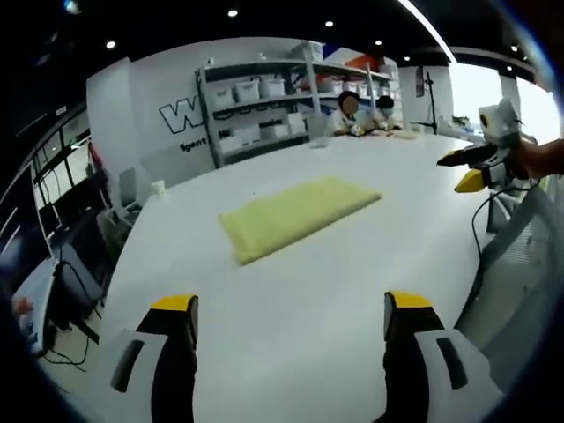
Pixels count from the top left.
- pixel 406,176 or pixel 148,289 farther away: pixel 406,176
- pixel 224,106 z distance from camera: 1.81 m
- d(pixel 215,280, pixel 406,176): 0.60 m
